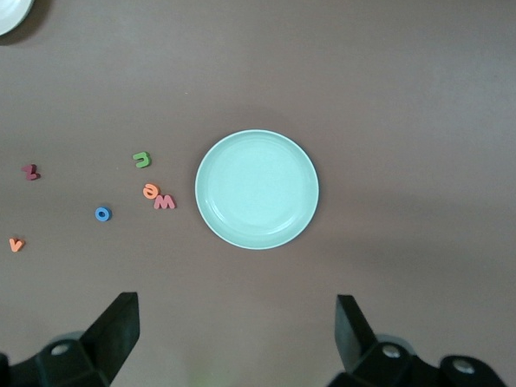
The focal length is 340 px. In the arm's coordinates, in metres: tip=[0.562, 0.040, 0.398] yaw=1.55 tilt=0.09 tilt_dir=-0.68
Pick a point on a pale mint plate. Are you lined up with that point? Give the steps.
Pale mint plate: pixel (257, 180)
Spot straight below the gripper: (267, 170)
Offset right in the picture: about -0.017 m
Offset up in the picture: about -0.017 m
Picture right, in the arm's axes = (cos(yaw), sin(yaw)) = (cos(1.55), sin(1.55)) = (0.021, 1.000)
Picture up, in the arm's axes = (-sin(yaw), cos(yaw)) = (-1.000, 0.021)
Move = offset right * picture right + offset up * picture up = -0.017 * (0.021, 1.000) + (-0.017) * (-1.000, 0.021) = (0.017, -0.017) m
New position = tip + move = (0.562, 0.040) + (0.017, -0.017) = (0.579, 0.023) m
Length of the move = sqrt(0.017^2 + (-0.017)^2) = 0.024 m
Lined up (within 0.02 m)? 0.024 >= 0.02, so no
